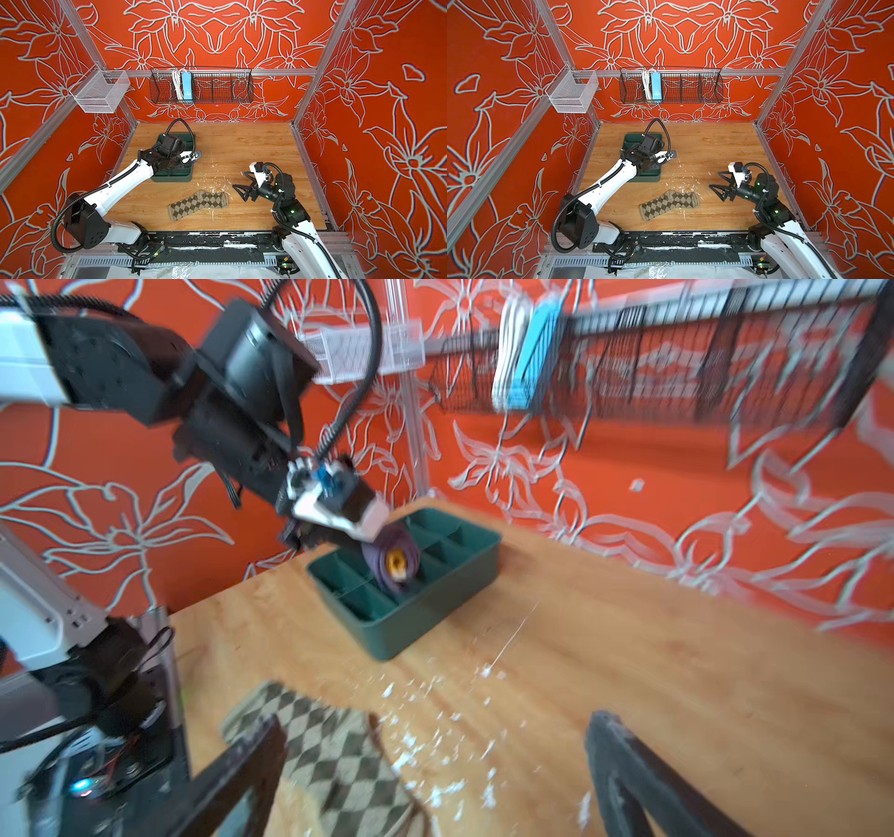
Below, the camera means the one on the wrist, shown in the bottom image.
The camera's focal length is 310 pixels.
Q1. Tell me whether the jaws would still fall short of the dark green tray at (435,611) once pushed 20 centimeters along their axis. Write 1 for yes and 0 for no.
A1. 1

